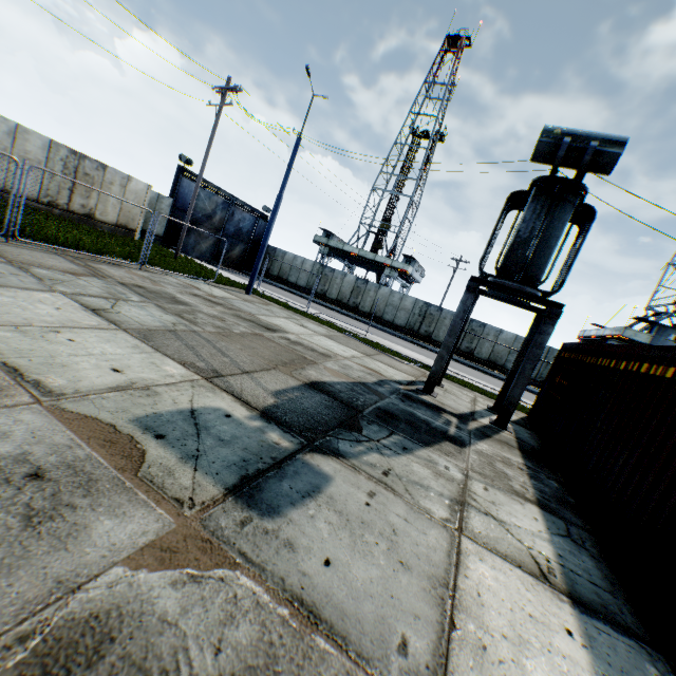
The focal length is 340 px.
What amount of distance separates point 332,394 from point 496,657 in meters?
4.63

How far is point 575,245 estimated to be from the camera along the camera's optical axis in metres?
9.53

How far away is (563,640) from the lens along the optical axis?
2783 mm

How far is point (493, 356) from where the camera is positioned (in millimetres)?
27641

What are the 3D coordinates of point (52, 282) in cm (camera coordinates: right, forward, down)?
(-596, 705, -116)

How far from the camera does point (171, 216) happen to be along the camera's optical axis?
2552 cm

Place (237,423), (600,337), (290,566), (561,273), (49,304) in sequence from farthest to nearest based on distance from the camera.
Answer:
(600,337) → (561,273) → (49,304) → (237,423) → (290,566)

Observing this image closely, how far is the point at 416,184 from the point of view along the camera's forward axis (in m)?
42.1

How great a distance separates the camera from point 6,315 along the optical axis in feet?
15.7

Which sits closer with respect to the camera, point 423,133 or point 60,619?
point 60,619

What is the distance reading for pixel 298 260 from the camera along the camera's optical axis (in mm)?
34812

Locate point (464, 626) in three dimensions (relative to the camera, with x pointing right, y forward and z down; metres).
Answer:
(0.95, 2.55, 2.18)

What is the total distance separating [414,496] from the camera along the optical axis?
4105mm

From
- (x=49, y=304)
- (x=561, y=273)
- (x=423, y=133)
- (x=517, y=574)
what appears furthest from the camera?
(x=423, y=133)

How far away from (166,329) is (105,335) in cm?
149

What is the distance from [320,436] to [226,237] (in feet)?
99.0

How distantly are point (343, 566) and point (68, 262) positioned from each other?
10757mm

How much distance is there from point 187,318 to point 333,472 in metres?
5.98

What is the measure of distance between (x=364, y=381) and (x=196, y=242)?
25186 millimetres

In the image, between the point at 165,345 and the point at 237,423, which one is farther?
the point at 165,345

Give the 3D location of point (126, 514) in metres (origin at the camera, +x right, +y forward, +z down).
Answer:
(-1.51, 2.42, 1.26)

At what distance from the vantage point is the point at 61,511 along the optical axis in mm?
2262

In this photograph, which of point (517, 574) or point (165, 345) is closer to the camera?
point (517, 574)
